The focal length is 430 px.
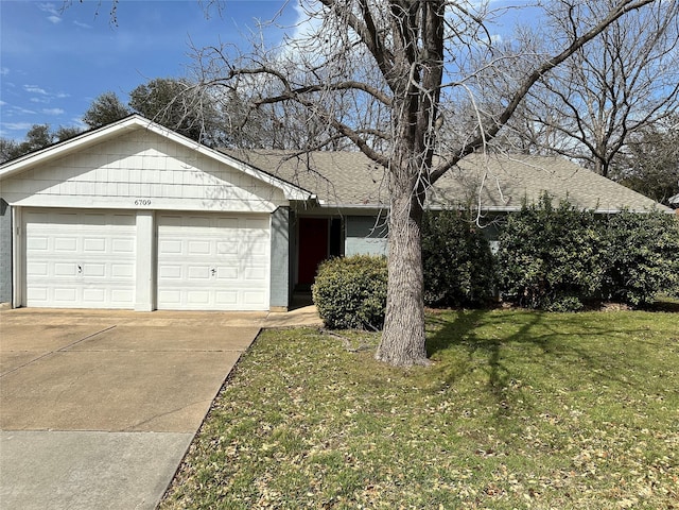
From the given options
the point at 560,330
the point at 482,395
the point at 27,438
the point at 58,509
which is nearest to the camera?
the point at 58,509

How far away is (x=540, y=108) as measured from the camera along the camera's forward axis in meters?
20.5

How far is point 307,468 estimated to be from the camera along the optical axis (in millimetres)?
3533

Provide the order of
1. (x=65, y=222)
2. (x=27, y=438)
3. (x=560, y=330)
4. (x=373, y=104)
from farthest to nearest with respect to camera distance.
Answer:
(x=65, y=222) > (x=560, y=330) > (x=373, y=104) > (x=27, y=438)

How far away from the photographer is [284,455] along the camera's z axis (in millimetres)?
3727

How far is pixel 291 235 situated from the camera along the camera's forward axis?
36.8 feet

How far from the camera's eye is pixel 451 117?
5.64m

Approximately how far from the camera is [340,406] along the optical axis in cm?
472

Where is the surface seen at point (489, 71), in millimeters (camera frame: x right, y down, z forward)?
(1780, -2170, 5055)

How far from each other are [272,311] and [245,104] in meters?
5.08

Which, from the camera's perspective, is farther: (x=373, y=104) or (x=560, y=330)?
(x=560, y=330)

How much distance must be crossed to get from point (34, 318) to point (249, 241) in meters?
4.86

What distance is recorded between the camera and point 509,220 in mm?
10695

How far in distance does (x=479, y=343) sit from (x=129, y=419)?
5.37m

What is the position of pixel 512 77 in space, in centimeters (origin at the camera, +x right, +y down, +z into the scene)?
(215, -220, 528)

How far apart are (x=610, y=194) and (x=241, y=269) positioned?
1098 cm

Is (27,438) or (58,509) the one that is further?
(27,438)

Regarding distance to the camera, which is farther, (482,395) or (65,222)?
(65,222)

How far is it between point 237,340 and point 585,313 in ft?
26.8

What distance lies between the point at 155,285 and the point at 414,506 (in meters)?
8.92

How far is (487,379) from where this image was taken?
553 centimetres

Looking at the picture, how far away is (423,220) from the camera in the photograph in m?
10.7

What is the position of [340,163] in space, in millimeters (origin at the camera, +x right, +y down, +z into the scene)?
(18, -3121, 14500)
